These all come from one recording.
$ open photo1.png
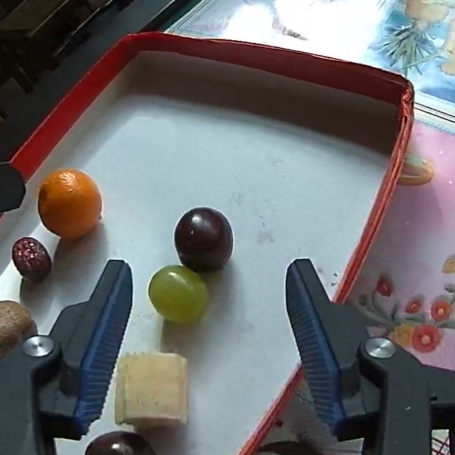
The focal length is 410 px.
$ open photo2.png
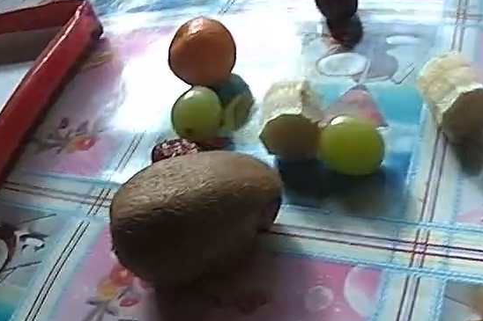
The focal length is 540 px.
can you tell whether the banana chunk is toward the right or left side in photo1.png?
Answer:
Left.
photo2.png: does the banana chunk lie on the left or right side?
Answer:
Right.
